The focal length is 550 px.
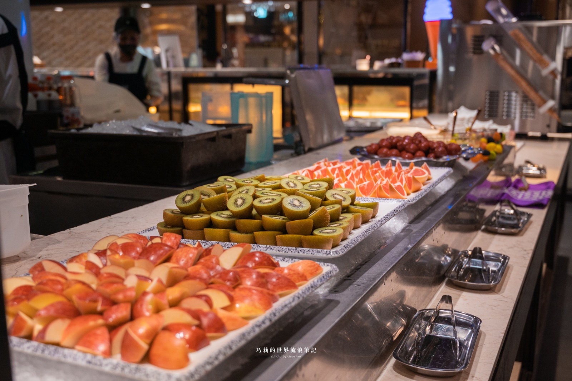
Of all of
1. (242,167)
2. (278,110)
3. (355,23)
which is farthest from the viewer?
(355,23)

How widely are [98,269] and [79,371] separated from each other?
254 mm

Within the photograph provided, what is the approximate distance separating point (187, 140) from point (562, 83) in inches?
137

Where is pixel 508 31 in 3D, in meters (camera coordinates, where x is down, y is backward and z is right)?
(-1.27, -4.36, 1.78)

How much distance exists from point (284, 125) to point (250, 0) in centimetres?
172

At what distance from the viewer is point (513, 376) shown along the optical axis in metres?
2.20

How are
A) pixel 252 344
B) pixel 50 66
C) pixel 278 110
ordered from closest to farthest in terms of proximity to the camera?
pixel 252 344 → pixel 278 110 → pixel 50 66

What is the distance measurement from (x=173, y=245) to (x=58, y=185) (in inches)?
56.5

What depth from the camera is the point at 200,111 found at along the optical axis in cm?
634

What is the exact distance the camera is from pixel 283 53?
8.74 m

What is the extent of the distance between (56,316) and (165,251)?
248mm

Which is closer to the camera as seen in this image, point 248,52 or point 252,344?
point 252,344

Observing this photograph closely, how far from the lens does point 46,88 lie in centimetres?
416

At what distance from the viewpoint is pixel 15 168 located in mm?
3561

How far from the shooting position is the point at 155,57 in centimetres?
787

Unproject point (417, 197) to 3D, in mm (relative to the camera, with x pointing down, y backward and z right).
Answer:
(22, -1608, 389)

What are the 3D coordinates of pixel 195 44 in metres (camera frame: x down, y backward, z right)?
(-2.63, -9.77, -1.62)

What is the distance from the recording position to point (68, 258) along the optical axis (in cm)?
112

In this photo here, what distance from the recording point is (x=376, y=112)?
5570 millimetres

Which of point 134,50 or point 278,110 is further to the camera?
point 278,110

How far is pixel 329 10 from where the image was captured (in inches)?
313

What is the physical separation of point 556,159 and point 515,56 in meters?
1.09
